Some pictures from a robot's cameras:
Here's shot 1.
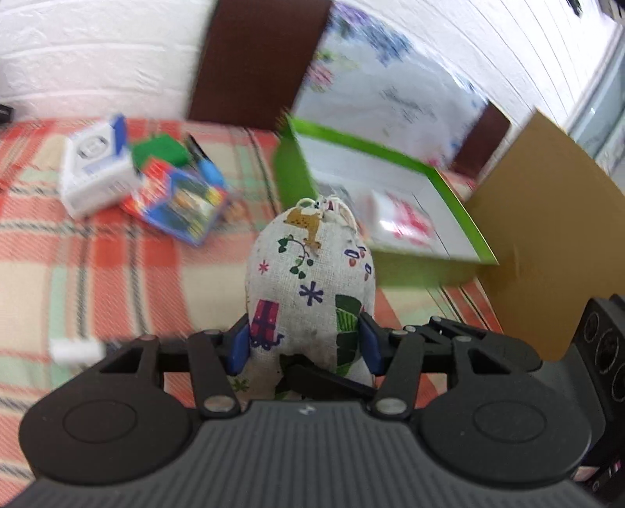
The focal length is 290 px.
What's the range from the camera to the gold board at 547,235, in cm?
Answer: 30.2 centimeters.
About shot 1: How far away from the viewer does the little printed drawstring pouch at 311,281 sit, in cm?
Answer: 13.4 centimeters.
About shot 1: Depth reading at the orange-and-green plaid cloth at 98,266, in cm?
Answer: 19.5 centimeters.
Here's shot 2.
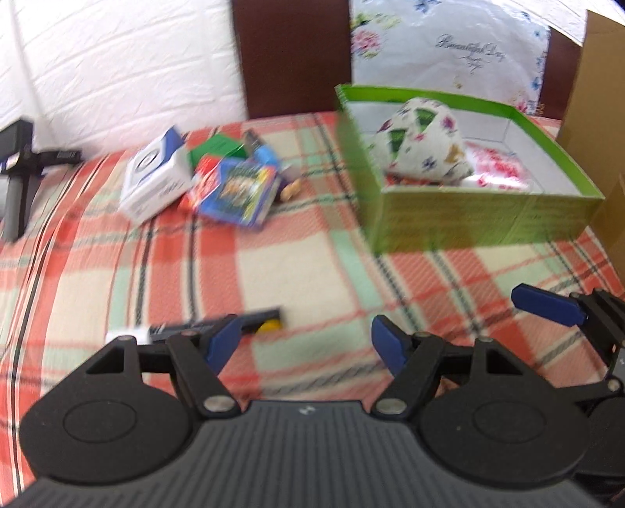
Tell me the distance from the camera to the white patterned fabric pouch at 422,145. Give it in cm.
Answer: 23.6 centimeters.
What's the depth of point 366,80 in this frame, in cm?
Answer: 40.1 centimeters.
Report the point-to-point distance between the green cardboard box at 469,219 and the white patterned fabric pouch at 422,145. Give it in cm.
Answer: 8.3 centimeters.
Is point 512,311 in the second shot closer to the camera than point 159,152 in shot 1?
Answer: Yes.
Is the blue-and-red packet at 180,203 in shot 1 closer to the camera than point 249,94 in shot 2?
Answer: Yes.
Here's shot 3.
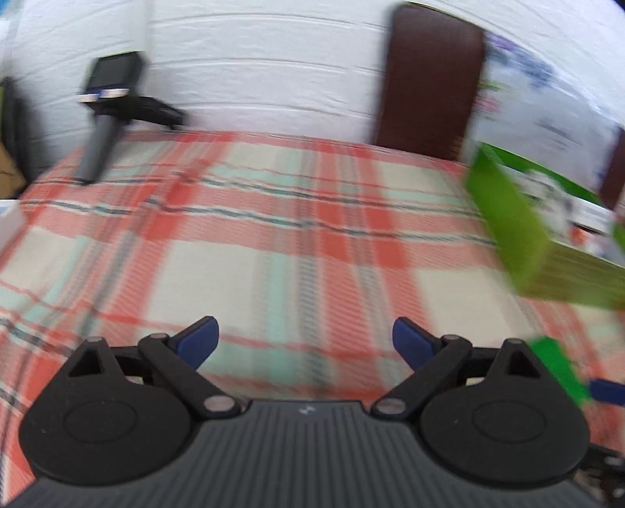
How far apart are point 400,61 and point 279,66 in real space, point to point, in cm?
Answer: 18.1 centimeters.
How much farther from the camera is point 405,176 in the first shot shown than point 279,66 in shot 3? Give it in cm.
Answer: 8.7 centimeters.
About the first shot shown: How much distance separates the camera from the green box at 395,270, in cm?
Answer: 27.8 centimeters.
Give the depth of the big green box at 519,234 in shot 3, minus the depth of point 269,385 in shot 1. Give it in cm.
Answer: 9.3 centimeters.
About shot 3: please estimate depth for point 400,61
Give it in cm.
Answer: 35.1 centimeters.
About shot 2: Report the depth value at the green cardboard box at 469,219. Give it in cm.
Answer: 19.8 centimeters.
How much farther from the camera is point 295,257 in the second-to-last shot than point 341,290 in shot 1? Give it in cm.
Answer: 9.5 centimeters.
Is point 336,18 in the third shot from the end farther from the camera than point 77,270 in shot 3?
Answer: Yes.
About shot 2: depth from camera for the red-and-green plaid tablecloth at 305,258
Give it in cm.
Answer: 22.9 centimeters.
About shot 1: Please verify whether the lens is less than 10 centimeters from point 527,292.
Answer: No.
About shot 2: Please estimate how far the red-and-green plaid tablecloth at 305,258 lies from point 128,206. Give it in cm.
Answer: 18.0 centimeters.
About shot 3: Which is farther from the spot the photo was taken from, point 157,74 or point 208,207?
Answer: Point 157,74.
